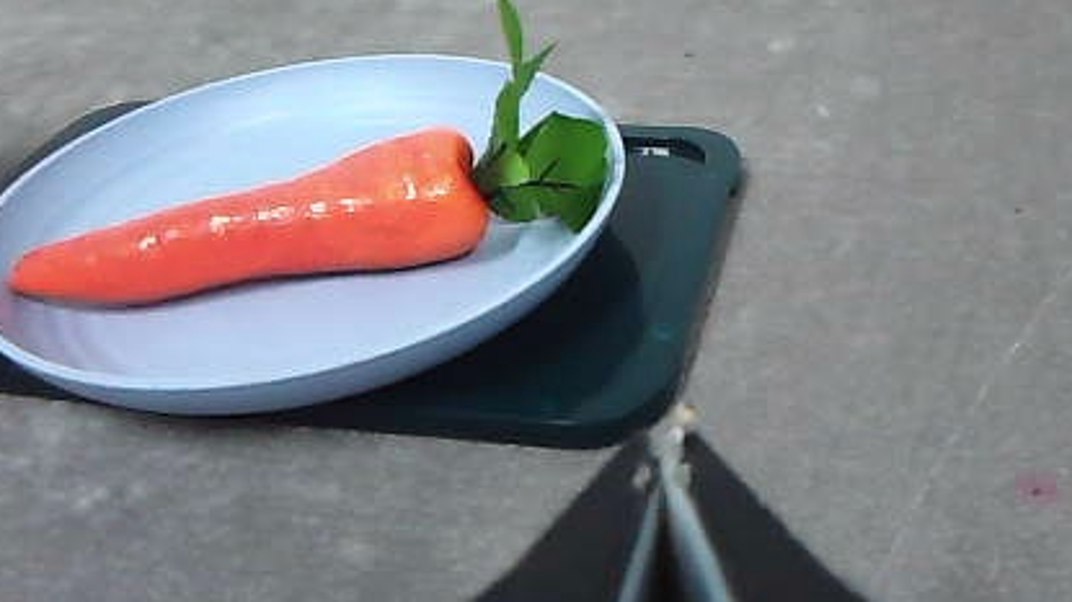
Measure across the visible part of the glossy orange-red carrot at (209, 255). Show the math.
Actual span ≈ 12.7 cm
Edges: (52, 299), (473, 184)
Apparent span = sqrt((473 - 52)^2 + (299 - 184)^2) = 436 px
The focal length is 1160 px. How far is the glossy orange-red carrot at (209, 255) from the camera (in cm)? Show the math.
Distance from the camera = focal length * actual span / apparent span = 1160 * 12.7 / 436 = 33.8 cm
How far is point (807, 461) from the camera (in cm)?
29.7
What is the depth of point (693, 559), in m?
0.10
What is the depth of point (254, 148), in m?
0.42
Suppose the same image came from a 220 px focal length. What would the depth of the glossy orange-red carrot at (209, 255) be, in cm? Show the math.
Distance from the camera = focal length * actual span / apparent span = 220 * 12.7 / 436 = 6.4 cm
